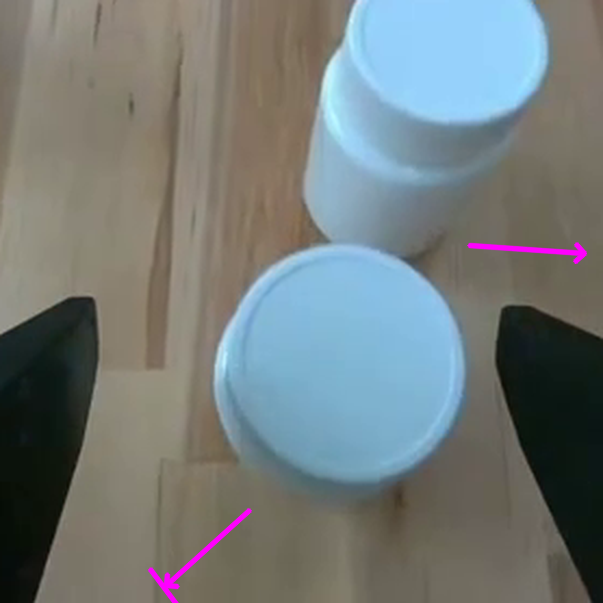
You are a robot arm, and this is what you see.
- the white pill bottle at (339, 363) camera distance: 4.1 inches
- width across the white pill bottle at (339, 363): 1.4 inches
